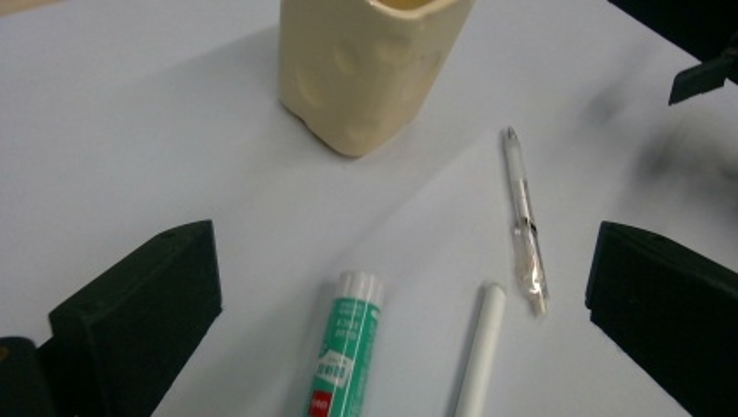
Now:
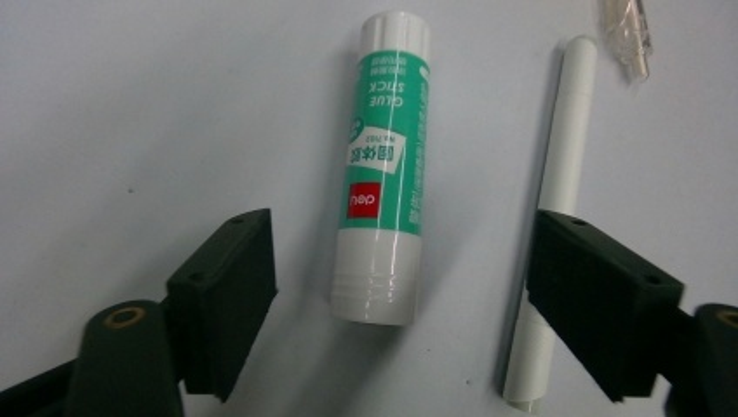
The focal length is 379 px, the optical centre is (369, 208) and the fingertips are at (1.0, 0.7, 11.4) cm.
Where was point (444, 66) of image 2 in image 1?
[396, 298]
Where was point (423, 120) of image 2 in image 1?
[369, 348]
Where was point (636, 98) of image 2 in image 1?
[541, 328]
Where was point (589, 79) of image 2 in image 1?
[498, 317]
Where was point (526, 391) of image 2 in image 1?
out of view
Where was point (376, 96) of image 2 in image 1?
[339, 329]
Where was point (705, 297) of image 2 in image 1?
out of view
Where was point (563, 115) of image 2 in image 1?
[477, 344]
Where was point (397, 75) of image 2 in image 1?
[354, 317]
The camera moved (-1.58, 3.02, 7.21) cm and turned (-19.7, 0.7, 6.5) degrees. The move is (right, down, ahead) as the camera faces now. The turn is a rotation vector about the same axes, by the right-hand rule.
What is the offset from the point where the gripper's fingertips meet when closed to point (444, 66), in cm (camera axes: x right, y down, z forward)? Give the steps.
In image 1: (396, 298)
Lens distortion: small
With the camera's turn undone = (396, 298) rotated by (19.7, -0.7, -6.5) degrees = (393, 163)
Shift in y = 163 - 66 = 97 px
Pixels from centre = 163 - 208 = -45 px
Depth = (focal length * move down - pixels from centre * move ahead) / shift = (379 * 3.02 - (-45) * 7.21) / 97 = (1144.58 - (-324.45)) / 97 = 1469.03 / 97 = 15.1 cm
Right of the camera = (x - centre x) * depth / focal length = (444 - 369) * 15.1 / 379 = 3.0 cm
Down from the camera = (y - centre y) * depth / focal length = (66 - 208) * 15.1 / 379 = -5.7 cm
From the fingertips = (right, down, depth) - fingertips = (3.0, -5.7, 15.1) - (1.0, 0.7, 11.4) = (2.0, -6.4, 3.7) cm
Would closing now pinch that exact spot? no
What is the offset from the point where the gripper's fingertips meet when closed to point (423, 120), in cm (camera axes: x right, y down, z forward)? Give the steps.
In image 1: (369, 348)
Lens distortion: small
With the camera's turn undone = (369, 348) rotated by (19.7, -0.7, -6.5) degrees = (372, 211)
Shift in y = 211 - 120 = 91 px
Pixels from centre = 211 - 208 = 3 px
Depth = (focal length * move down - pixels from centre * move ahead) / shift = (379 * 3.02 - 3 * 7.21) / 91 = (1144.58 - 21.63) / 91 = 1122.95 / 91 = 12.3 cm
Right of the camera = (x - centre x) * depth / focal length = (423 - 369) * 12.3 / 379 = 1.8 cm
Down from the camera = (y - centre y) * depth / focal length = (120 - 208) * 12.3 / 379 = -2.9 cm
From the fingertips = (right, down, depth) - fingertips = (1.8, -2.9, 12.3) - (1.0, 0.7, 11.4) = (0.8, -3.6, 0.9) cm
Would closing now pinch that exact spot? no
